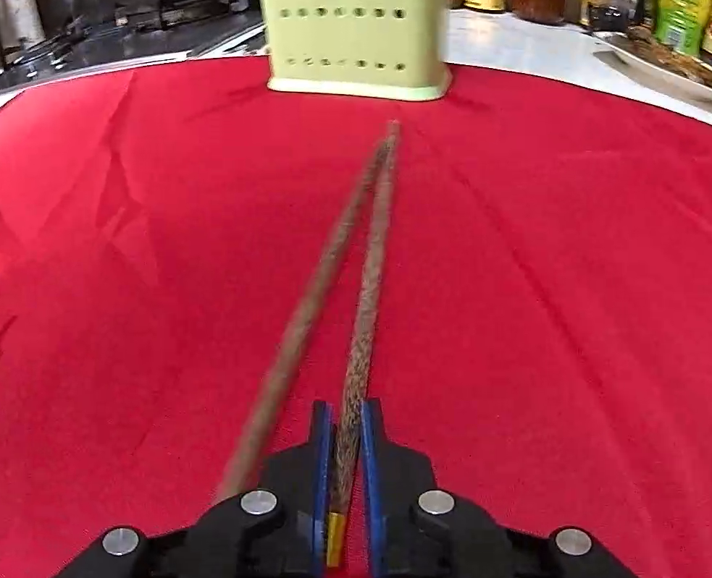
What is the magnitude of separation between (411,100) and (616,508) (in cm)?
28.8

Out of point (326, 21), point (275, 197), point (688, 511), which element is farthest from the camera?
point (326, 21)

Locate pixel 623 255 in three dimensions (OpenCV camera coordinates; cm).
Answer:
(12.6, -1.7, 18.3)

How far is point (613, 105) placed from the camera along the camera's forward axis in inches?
12.43

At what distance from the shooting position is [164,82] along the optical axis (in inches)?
15.06

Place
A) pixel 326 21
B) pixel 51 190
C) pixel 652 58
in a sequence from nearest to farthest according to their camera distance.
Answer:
pixel 51 190, pixel 326 21, pixel 652 58

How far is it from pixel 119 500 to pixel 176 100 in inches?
13.13

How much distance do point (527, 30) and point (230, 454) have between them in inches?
26.38

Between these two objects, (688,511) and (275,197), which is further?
(275,197)

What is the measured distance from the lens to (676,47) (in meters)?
0.525

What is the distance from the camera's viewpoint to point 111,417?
134 millimetres

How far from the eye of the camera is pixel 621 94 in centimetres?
35.6

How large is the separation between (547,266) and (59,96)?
55.1cm

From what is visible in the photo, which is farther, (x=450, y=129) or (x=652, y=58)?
(x=652, y=58)

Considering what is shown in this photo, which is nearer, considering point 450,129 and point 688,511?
point 688,511

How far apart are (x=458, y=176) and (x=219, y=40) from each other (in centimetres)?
43.5

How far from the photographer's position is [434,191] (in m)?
0.219

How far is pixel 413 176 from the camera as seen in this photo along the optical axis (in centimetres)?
22.9

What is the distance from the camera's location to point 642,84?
1.290 feet

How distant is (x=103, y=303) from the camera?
173 mm

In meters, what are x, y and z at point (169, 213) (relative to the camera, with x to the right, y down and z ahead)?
(-0.096, -0.040, 0.216)

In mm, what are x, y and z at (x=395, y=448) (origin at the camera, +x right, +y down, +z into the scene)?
(9, 37, 99)

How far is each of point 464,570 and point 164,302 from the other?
15.3cm
